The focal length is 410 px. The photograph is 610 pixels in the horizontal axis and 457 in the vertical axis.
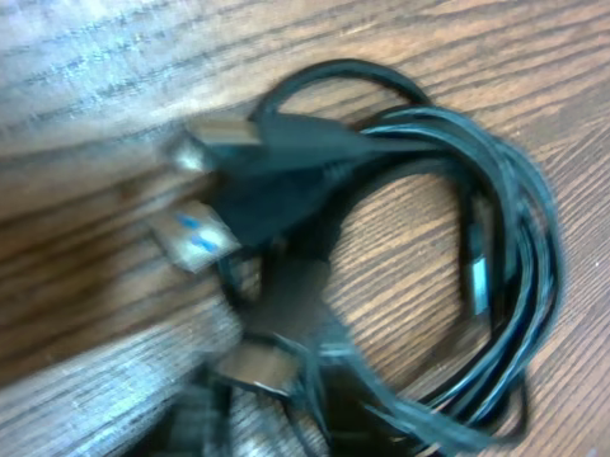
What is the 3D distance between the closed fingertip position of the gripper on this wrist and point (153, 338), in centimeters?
3.6

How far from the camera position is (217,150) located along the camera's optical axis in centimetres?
10.5

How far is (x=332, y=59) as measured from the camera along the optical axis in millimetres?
126

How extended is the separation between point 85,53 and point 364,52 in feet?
0.266

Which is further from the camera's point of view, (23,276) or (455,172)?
(455,172)

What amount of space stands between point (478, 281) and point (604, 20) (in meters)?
0.134

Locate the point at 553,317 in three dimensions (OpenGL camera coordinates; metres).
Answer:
(0.111, -0.040, -0.193)

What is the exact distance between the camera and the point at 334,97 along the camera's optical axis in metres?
0.128

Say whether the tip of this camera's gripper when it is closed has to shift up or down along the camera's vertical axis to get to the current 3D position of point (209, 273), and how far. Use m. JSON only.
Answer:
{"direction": "up", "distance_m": 0.021}

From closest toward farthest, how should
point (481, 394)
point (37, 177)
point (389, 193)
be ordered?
point (37, 177) → point (389, 193) → point (481, 394)

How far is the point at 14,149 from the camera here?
0.087 m

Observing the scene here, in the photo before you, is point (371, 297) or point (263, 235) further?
point (371, 297)

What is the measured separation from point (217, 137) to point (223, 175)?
0.43 inches

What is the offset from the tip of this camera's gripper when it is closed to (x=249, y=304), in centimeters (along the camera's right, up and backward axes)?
(-0.8, 1.2, -2.6)

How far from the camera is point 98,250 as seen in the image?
0.098m

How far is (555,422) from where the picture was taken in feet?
0.742

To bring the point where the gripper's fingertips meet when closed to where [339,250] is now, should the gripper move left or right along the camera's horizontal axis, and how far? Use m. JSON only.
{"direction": "right", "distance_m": 0.019}

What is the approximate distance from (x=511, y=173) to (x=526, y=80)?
0.039 m

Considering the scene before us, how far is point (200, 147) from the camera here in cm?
10.5

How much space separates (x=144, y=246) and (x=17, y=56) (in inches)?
2.01

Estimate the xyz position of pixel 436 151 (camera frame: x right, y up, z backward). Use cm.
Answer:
(4.5, 2.7, -14.7)

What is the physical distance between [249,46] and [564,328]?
206 millimetres

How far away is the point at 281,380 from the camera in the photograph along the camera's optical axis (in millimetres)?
92

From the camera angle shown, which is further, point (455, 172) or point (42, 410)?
point (455, 172)

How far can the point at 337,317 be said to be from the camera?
140 mm

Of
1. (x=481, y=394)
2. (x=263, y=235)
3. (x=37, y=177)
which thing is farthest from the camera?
(x=481, y=394)

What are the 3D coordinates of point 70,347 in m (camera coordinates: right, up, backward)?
(-0.058, -0.030, -0.098)
